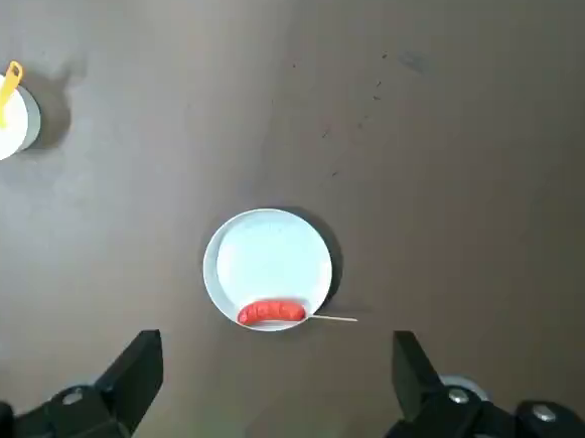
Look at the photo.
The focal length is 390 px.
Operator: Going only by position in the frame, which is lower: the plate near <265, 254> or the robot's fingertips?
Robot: In the frame, the robot's fingertips appear lower than the plate near <265, 254>.
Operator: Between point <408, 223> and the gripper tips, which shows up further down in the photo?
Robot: In the photo, the gripper tips appear further down.
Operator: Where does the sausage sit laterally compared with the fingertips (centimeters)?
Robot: About 5.0 cm left, I think.
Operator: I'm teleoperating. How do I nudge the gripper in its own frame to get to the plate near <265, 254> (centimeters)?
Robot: The gripper should go 4.5 cm left, 7.4 cm down and 40.6 cm forward.
